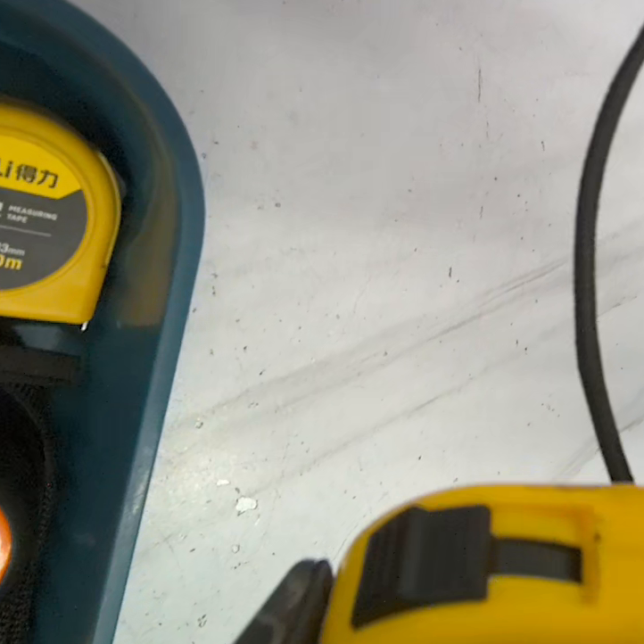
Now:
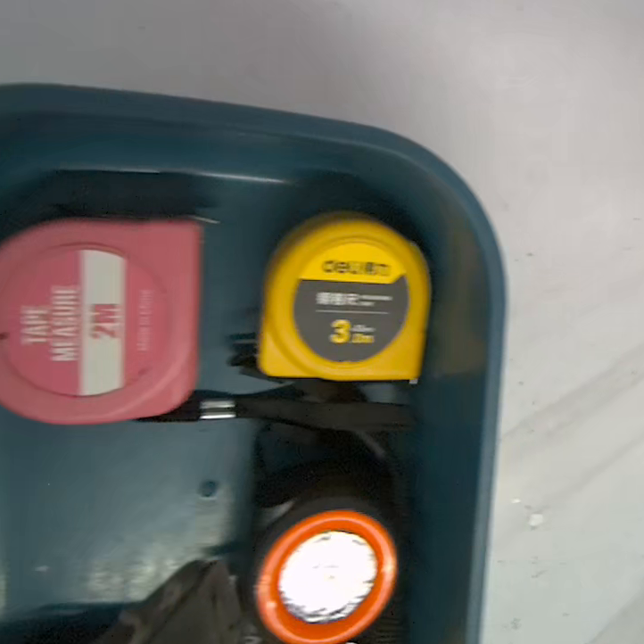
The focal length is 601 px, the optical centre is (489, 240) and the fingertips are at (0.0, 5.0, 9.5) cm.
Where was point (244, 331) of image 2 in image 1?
out of view
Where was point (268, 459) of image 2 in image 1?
out of view
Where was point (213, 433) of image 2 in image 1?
out of view
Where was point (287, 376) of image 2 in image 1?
out of view
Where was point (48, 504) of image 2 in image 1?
out of view
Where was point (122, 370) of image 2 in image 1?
out of view
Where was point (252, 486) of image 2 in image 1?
out of view
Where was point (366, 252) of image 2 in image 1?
[24, 152]
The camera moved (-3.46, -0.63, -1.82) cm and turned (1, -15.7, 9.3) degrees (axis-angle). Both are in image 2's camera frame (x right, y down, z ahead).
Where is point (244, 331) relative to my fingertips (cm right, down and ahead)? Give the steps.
In image 1: out of view, so can't triangulate
Depth ≈ 21.4 cm
Right of the camera ≈ -8.8 cm
Down from the camera ≈ 3.1 cm
From the fingertips = (right, down, depth) − fingertips = (-8.8, 3.1, 21.4) − (0.0, 5.0, 9.5) = (-8.8, -1.9, 11.9) cm
Is that point where the fingertips would close? no
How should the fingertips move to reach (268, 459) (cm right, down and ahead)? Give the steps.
In image 1: out of view, so can't triangulate
Depth ≈ 21.3 cm
Right of the camera ≈ -7.9 cm
Down from the camera ≈ 7.3 cm
From the fingertips = (right, down, depth) − fingertips = (-7.9, 7.3, 21.3) − (0.0, 5.0, 9.5) = (-7.9, 2.3, 11.8) cm
Is that point where the fingertips would close? no
